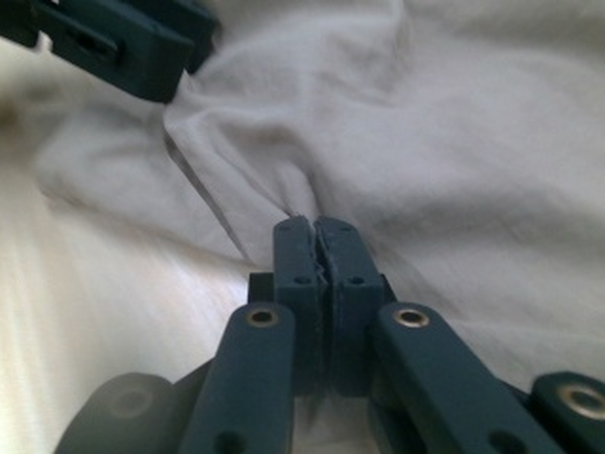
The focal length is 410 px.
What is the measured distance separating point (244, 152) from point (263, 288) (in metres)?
0.071

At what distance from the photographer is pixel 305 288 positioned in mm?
75

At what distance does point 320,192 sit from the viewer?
12.2cm

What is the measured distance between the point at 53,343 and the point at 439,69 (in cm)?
16.1

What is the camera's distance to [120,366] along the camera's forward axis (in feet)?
0.392

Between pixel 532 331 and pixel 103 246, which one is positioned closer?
pixel 532 331

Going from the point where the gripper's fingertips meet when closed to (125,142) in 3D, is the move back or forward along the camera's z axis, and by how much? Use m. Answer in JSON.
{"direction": "forward", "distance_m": 0.045}

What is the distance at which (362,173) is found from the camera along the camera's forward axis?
118mm

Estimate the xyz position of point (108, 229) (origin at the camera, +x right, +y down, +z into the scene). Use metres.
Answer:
(-0.064, 0.001, 0.132)

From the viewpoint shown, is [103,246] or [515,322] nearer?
[515,322]

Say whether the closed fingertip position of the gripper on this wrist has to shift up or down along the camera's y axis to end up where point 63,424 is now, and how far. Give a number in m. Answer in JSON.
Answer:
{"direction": "down", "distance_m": 0.049}

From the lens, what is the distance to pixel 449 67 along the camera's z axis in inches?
5.86

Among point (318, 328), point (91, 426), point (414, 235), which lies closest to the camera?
point (91, 426)

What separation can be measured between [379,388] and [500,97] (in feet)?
0.337

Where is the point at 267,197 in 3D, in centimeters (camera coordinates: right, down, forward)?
(-1.1, -0.9, 12.9)

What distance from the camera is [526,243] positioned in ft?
0.331

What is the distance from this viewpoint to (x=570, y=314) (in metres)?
0.093

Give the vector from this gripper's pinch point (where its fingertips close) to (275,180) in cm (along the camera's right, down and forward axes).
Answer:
(-1.0, -2.1, 1.8)

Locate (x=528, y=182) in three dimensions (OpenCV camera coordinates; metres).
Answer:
(0.056, -0.011, 0.105)

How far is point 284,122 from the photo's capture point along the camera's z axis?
0.136m

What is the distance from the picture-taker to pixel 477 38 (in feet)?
0.497

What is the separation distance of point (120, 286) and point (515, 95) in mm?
140

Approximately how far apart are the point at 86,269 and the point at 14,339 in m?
0.031

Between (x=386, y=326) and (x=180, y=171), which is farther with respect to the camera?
(x=180, y=171)

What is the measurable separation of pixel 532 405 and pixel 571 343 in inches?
1.63

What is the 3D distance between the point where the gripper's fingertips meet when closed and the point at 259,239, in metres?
0.014

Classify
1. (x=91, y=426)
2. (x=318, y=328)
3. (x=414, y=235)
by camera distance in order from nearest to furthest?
(x=91, y=426) → (x=318, y=328) → (x=414, y=235)
